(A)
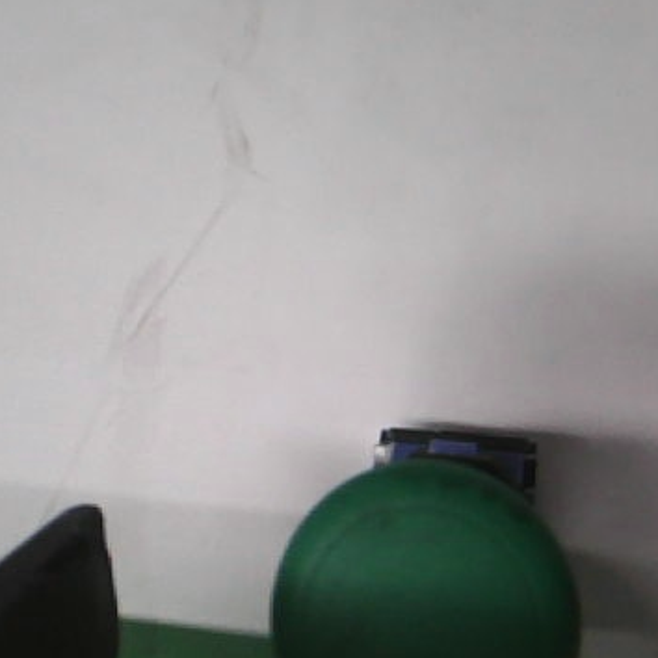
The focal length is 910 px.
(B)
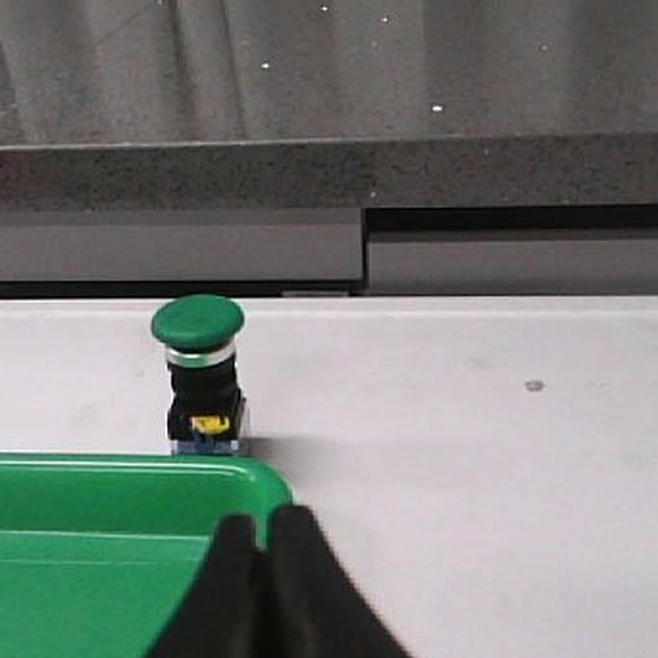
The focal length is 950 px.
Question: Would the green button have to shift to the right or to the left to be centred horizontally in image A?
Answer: left

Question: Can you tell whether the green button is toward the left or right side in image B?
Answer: left

